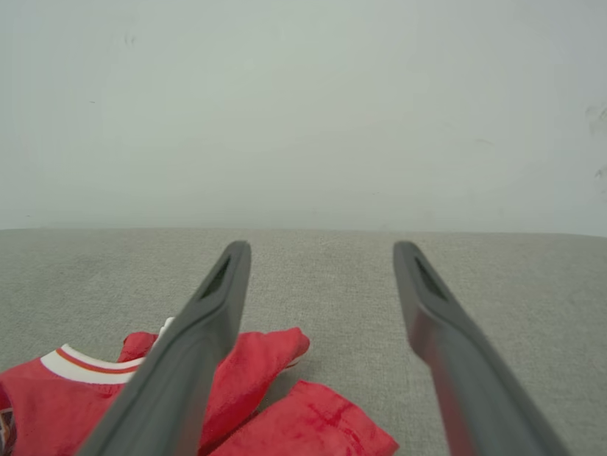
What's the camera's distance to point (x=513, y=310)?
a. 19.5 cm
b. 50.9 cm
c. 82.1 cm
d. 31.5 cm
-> d
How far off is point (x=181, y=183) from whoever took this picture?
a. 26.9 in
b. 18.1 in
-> a
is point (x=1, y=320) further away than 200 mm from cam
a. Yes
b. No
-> a
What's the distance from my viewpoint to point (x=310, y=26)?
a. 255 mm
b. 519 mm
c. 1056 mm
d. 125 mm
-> b
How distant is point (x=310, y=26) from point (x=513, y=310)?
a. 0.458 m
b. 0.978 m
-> a
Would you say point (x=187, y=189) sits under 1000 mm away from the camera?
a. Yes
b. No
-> a
